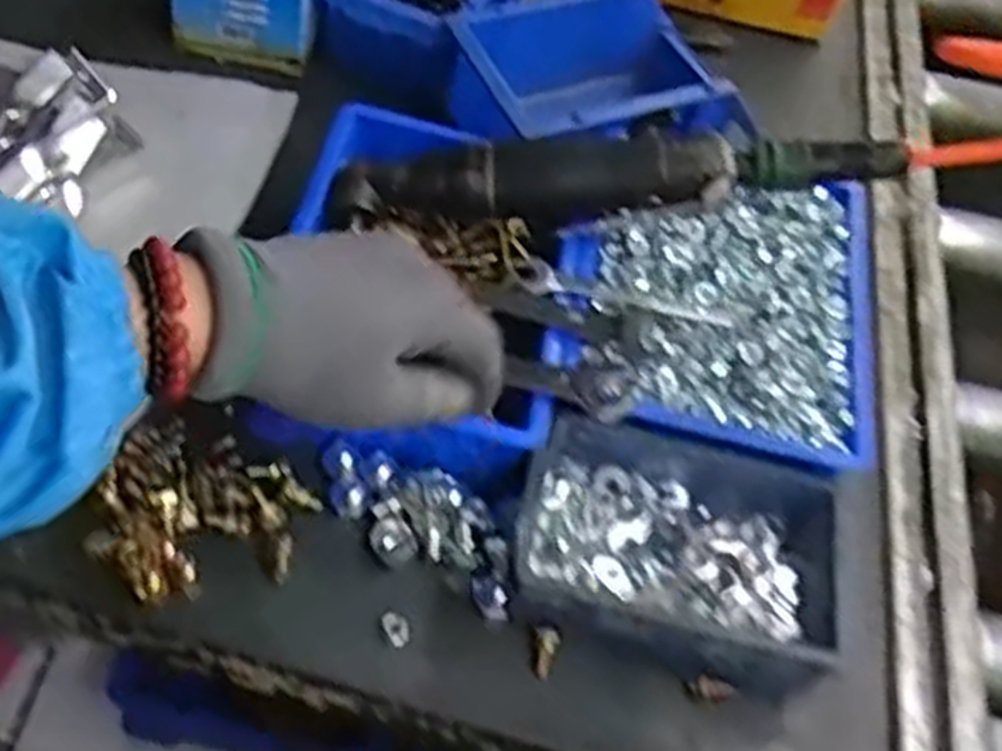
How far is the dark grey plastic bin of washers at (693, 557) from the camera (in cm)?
50.5
